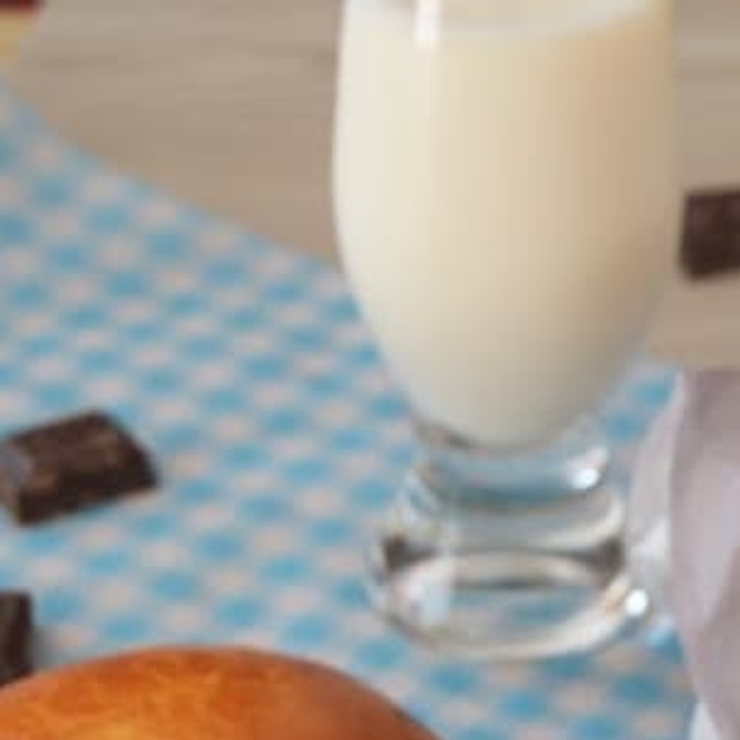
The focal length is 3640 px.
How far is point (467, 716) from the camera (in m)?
0.631
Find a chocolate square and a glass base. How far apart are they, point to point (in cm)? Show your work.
Chocolate square: pixel (62, 467), depth ≈ 67.0 cm
Glass base: pixel (506, 548), depth ≈ 66.5 cm
Gap across the image ≈ 8.3 cm
Depth gap = 67.0 - 66.5 = 0.5 cm
Total distance = √(gap across the image² + depth gap²) = √(8.3² + 0.5²) = 8.3 cm
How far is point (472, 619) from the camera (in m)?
0.655
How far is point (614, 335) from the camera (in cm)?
64.5
